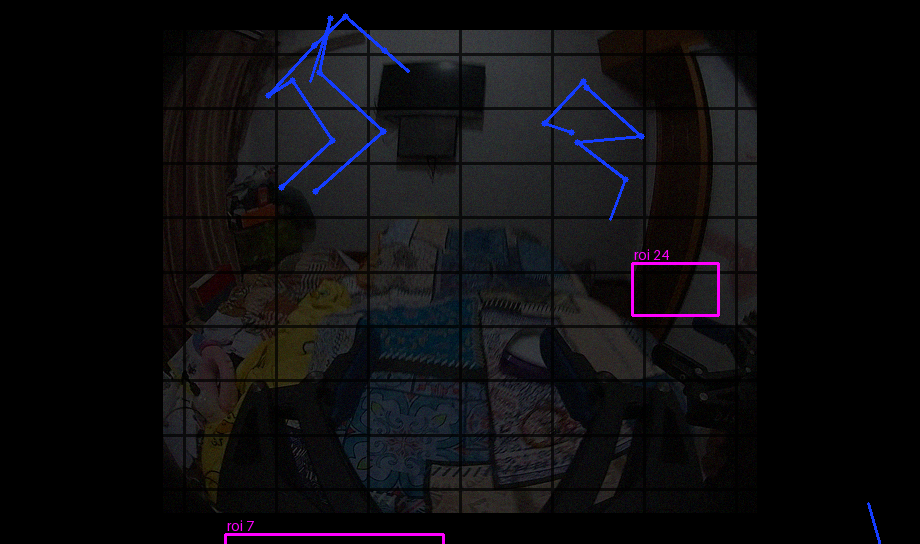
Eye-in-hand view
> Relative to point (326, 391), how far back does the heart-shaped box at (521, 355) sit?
About 24.1 cm.
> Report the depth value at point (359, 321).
Roughly 38.2 cm from the viewpoint.
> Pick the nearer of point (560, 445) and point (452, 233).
It's point (560, 445).
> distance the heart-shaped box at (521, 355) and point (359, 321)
That's roughly 28.6 cm.
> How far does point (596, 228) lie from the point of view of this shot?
About 171.9 cm.
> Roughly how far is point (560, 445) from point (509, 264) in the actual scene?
Somewhere around 73.1 cm.
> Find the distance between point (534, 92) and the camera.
That's 125.0 cm.
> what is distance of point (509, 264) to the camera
87.3 cm or so.
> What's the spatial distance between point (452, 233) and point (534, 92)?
They're about 133.3 cm apart.
